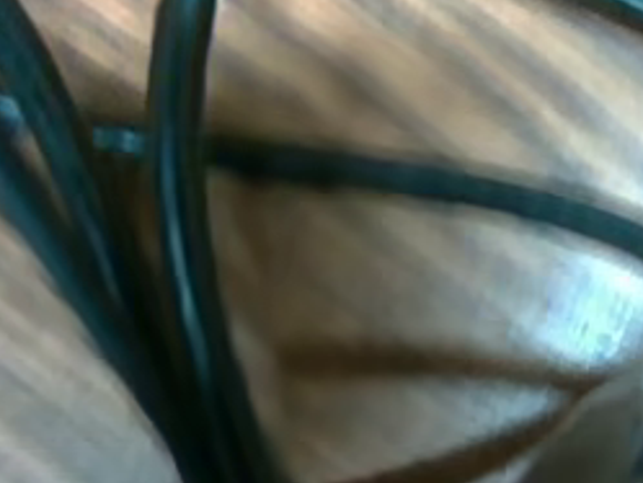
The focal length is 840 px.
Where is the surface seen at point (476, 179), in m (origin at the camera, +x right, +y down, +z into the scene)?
(0.019, -0.008, 0.102)

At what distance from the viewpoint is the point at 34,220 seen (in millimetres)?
100

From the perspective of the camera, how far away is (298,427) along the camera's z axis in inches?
4.01

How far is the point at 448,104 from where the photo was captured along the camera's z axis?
0.346 ft

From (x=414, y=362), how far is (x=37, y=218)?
0.149 ft

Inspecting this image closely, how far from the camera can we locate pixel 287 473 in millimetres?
101

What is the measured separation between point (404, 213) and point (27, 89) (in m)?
0.043

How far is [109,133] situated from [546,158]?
5.2 centimetres

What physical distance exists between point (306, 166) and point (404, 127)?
0.013 meters

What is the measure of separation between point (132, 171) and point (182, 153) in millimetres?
13

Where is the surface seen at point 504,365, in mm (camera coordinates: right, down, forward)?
(23, 15, 100)

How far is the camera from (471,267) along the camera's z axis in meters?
0.103

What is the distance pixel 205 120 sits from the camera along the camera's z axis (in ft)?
0.355

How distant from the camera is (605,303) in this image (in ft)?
0.325

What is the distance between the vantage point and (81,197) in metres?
0.098

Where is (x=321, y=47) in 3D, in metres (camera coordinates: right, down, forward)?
(0.001, -0.024, 0.108)

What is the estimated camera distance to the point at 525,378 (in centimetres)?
10.0

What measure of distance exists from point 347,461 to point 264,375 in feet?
0.047
